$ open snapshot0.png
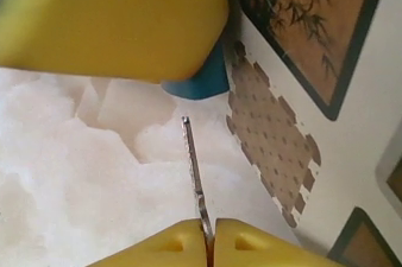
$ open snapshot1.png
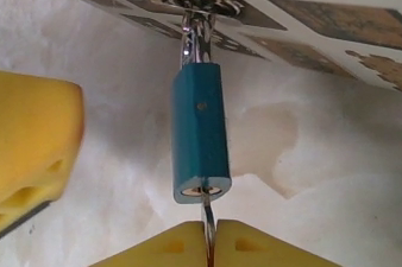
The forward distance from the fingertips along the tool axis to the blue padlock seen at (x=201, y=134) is 0.3 inches.
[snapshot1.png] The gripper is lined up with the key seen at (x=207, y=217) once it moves 0.0 inches to the right and 0.3 inches up.
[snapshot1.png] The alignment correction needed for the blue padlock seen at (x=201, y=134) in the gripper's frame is 0.0 inches to the left and 0.9 inches up.
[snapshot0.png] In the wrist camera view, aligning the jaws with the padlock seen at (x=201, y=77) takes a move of 0.0 inches to the left and 1.3 inches up.
